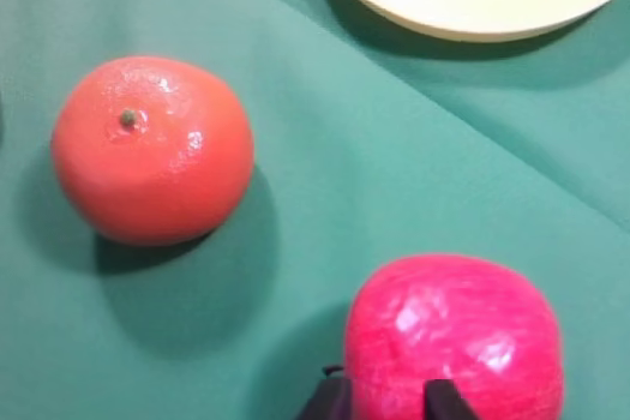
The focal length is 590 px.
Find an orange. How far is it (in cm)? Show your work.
Position in the image: (151, 148)
Opposite edges: (153, 57), (153, 245)
Size in the image = 245 - 57 = 188 px
Physical size ≈ 6.6 cm
Distance from the camera = focal length · physical size / size in the image = 590 · 6.6 / 188 = 20.7 cm
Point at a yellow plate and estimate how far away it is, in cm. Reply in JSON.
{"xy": [486, 5], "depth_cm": 26.1}
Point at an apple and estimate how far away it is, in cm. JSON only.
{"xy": [456, 363], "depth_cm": 16.4}
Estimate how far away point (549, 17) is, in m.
0.256
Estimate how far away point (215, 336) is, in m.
0.242
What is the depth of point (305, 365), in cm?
23.9
